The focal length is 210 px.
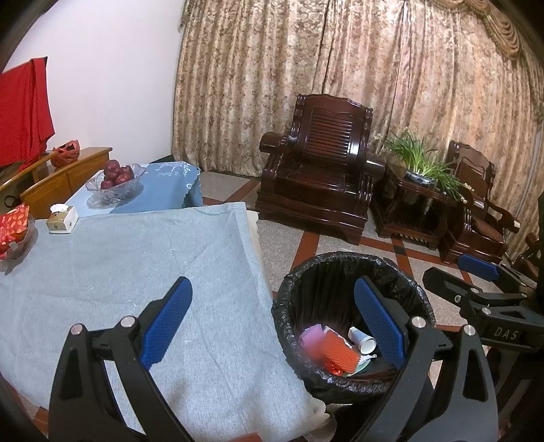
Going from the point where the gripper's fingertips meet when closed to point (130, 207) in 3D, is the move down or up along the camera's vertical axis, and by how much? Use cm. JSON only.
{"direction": "up", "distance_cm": 8.8}

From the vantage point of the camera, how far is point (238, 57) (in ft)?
5.584

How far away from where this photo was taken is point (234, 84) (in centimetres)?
187.2

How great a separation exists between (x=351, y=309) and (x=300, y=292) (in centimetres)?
19.6

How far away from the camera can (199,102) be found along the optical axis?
203.9cm

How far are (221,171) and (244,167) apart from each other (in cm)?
30.1

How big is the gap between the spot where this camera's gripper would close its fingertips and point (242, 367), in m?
0.230

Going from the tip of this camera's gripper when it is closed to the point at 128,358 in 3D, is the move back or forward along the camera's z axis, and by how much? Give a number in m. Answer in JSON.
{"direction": "back", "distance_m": 0.084}

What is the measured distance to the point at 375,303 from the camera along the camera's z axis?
0.088 metres

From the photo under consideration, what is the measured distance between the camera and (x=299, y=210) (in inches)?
56.51

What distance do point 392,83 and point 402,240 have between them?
148.8cm

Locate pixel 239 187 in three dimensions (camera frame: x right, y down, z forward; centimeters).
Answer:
(-34.6, -35.8, 205.3)

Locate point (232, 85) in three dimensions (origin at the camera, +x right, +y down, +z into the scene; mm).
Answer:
(-449, -1490, 1878)

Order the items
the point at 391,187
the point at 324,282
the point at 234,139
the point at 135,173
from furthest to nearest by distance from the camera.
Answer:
the point at 234,139 → the point at 391,187 → the point at 135,173 → the point at 324,282

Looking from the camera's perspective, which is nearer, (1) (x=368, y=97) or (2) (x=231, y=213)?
(2) (x=231, y=213)

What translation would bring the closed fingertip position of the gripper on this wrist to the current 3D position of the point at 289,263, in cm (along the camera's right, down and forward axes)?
(8.8, 20.1, 107.6)

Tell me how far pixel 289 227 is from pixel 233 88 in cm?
162.4

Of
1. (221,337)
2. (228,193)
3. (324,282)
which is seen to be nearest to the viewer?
(221,337)

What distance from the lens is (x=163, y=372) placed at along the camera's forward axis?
0.223 meters

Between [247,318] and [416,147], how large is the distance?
5.580 feet

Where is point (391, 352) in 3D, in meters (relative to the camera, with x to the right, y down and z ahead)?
(0.050, 0.055, 0.065)

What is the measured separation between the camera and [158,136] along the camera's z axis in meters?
2.081

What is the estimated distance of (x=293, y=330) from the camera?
297 mm

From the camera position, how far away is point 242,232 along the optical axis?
50.9 cm

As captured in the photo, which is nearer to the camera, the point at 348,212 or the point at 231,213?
the point at 231,213

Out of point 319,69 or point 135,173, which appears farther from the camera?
point 319,69

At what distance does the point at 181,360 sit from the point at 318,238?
127.0 cm
